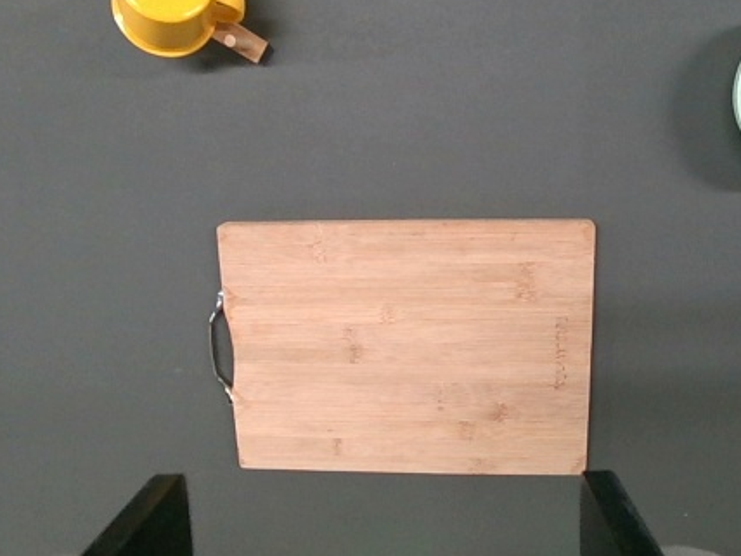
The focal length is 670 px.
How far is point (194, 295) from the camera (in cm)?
62.6
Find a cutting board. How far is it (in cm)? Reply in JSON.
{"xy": [402, 345], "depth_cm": 61.2}
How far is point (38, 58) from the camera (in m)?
0.589
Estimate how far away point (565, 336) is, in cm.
59.8
